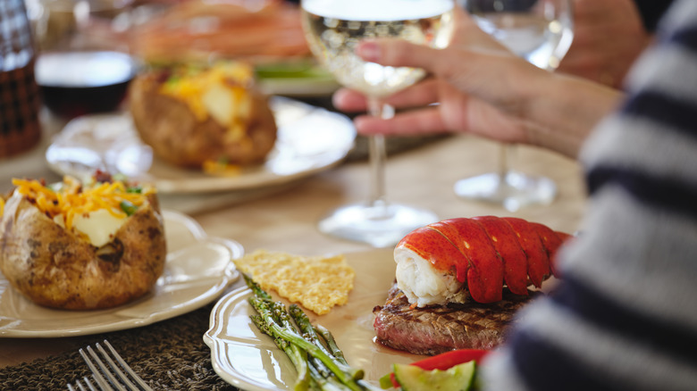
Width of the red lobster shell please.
5.4 cm.

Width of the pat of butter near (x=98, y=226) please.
3.0 cm.

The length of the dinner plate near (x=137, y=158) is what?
29.0 cm.

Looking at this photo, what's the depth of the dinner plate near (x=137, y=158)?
104.5 cm.

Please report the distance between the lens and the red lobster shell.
69.2 cm.

